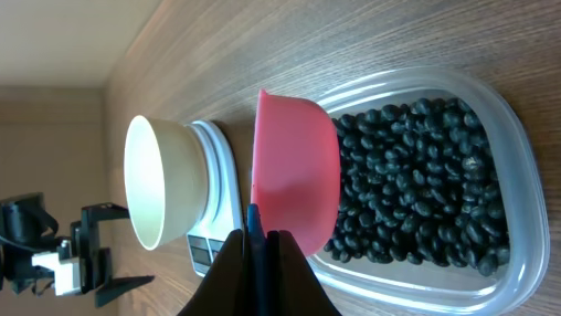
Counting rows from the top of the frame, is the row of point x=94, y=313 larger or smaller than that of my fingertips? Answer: Larger.
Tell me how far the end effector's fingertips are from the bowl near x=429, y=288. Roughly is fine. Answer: About 13 cm.
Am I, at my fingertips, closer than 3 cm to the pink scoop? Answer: No.
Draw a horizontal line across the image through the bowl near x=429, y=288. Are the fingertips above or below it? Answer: Above.
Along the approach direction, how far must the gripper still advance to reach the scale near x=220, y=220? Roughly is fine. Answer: About 28 cm.
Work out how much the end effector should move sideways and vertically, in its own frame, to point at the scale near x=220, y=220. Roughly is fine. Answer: Left 5 cm, down 23 cm.
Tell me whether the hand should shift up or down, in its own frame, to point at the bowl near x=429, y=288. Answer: Down.
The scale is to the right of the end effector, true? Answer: No.
